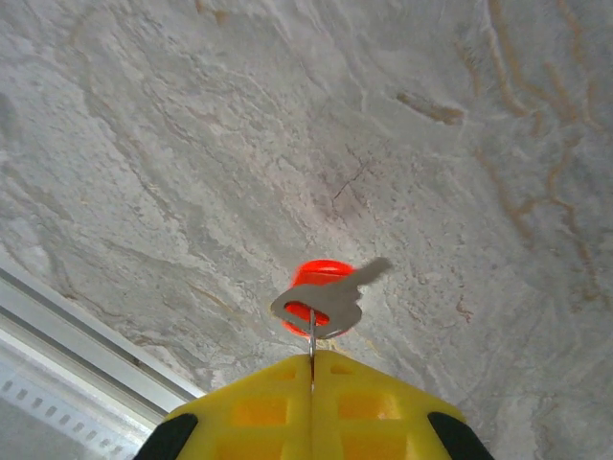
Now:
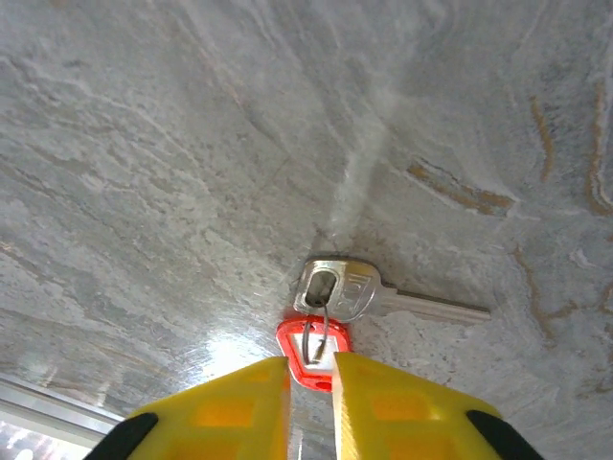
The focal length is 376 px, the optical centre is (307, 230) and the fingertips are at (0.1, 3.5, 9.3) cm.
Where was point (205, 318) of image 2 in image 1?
[273, 243]
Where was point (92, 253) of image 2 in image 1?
[205, 187]
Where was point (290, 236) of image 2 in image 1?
[331, 156]
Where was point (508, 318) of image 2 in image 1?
[489, 218]
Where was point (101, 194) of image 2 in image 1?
[219, 137]
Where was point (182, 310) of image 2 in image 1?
[257, 236]
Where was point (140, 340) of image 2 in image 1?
[223, 275]
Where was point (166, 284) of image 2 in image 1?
[249, 210]
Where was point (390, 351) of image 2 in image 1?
[409, 265]
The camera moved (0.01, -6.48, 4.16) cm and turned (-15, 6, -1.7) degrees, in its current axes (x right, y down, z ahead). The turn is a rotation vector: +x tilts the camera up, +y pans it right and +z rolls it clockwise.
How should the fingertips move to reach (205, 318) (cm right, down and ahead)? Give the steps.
Match in image 1: (273, 243)
Lens distortion: small
Corrected for the turn = (273, 243) rotated by (15, -6, 1.7) degrees = (232, 141)
Shift in y = 141 - 318 = -177 px
Pixels from centre = 141 - 230 = -89 px
Depth = (focal length * move down - pixels from centre * move ahead) / shift = (376 * (-6.48) - (-89) * 4.16) / (-177) = (-2436.48 - (-370.24)) / (-177) = -2066.24 / (-177) = 11.7 cm
Right of the camera = (x - centre x) * depth / focal length = (205 - 307) * 11.7 / 376 = -3.2 cm
Down from the camera = (y - centre y) * depth / focal length = (318 - 230) * 11.7 / 376 = 2.7 cm
From the fingertips = (right, down, depth) - fingertips = (-3.2, 2.7, 11.7) - (0.1, 3.5, 9.3) = (-3.3, -0.8, 2.4) cm
Between the fingers? no
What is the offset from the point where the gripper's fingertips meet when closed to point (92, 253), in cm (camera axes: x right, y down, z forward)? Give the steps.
Match in image 1: (205, 187)
Lens distortion: small
Corrected for the turn = (205, 187) rotated by (15, -6, 1.7) degrees = (155, 74)
Shift in y = 74 - 253 = -179 px
Pixels from centre = 74 - 230 = -156 px
Depth = (focal length * move down - pixels from centre * move ahead) / shift = (376 * (-6.48) - (-156) * 4.16) / (-179) = (-2436.48 - (-648.96)) / (-179) = -1787.52 / (-179) = 10.0 cm
Right of the camera = (x - centre x) * depth / focal length = (92 - 307) * 10.0 / 376 = -5.7 cm
Down from the camera = (y - centre y) * depth / focal length = (253 - 230) * 10.0 / 376 = 0.6 cm
From the fingertips = (right, down, depth) - fingertips = (-5.7, 0.6, 10.0) - (0.1, 3.5, 9.3) = (-5.8, -2.9, 0.7) cm
Between the fingers? no
